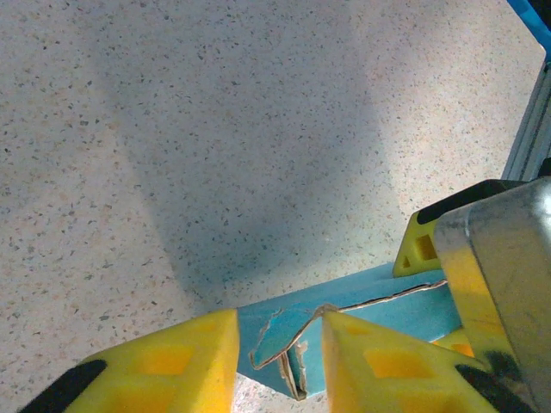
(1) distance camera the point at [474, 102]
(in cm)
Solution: Somewhere near 38.8 centimeters.
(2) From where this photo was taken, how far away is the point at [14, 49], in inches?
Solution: 8.1 inches.
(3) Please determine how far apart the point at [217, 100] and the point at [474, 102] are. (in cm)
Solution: 31.0 centimeters
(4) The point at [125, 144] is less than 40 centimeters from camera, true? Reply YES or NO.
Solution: YES
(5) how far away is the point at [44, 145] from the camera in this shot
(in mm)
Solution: 204 millimeters, roughly.
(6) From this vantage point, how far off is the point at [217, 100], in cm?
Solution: The camera is 25.6 centimeters from the point at [217, 100].
